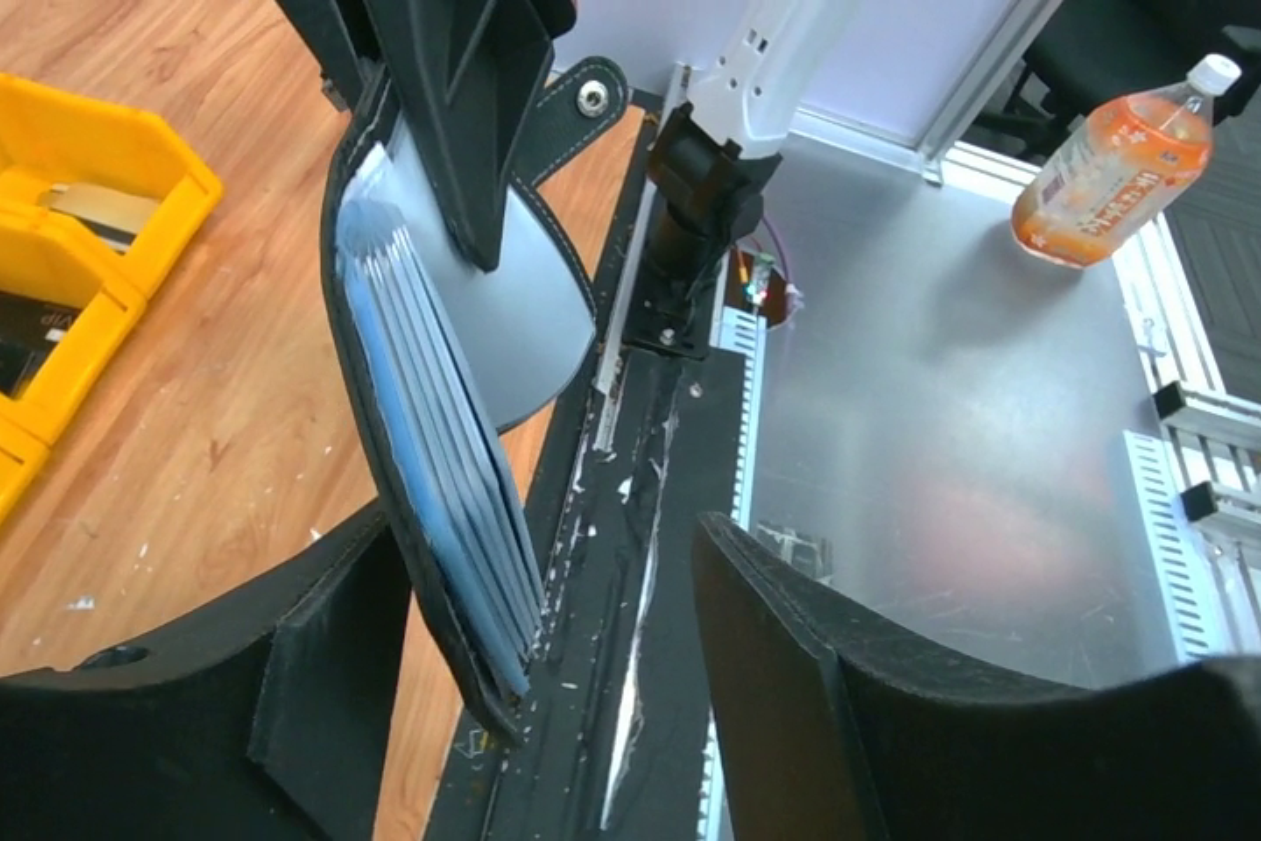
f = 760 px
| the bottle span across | 111 mm |
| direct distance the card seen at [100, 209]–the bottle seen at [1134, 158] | 865 mm |
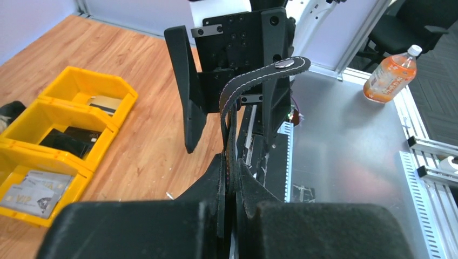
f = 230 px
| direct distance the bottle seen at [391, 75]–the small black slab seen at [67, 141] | 928 mm |
